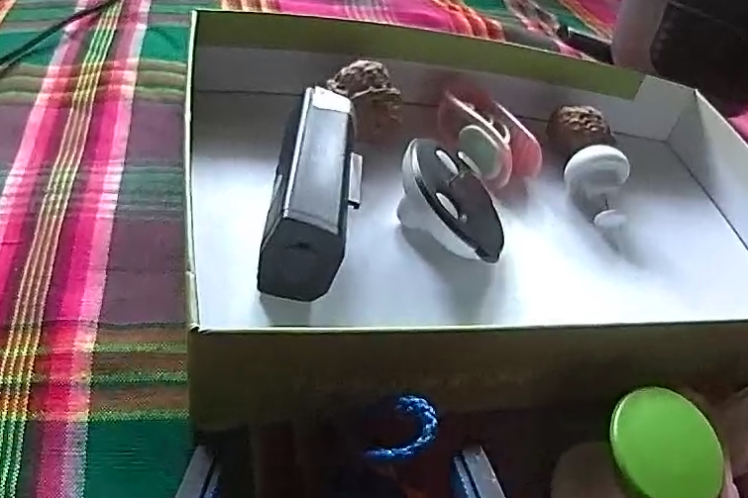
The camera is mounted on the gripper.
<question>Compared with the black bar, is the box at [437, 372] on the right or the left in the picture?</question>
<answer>right</answer>
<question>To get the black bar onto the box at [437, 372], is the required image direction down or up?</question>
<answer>down</answer>
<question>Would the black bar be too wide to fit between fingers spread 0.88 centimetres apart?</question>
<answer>yes</answer>
